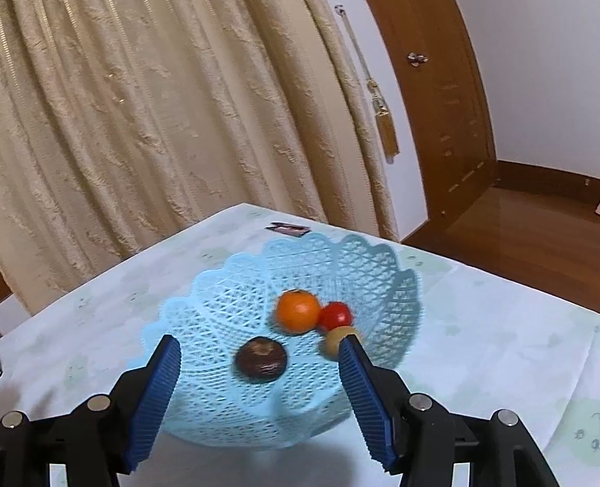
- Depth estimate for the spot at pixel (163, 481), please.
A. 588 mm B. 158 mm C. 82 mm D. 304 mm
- B
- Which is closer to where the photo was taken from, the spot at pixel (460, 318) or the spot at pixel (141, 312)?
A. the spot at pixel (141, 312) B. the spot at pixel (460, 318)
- B
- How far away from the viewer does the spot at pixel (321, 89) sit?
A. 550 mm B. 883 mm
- B
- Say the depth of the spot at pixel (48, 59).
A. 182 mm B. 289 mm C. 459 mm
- C
